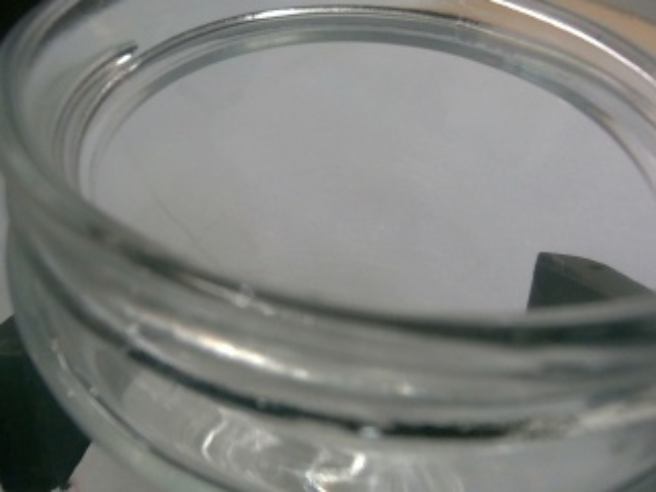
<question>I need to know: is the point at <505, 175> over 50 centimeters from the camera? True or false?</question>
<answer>false</answer>
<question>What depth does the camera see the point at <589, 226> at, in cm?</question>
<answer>26.6</answer>
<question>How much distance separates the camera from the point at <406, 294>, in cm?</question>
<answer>21.8</answer>
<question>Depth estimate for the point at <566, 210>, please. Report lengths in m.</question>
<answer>0.271</answer>
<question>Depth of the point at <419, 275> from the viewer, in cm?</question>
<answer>22.7</answer>
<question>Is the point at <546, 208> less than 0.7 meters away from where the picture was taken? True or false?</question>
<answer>true</answer>
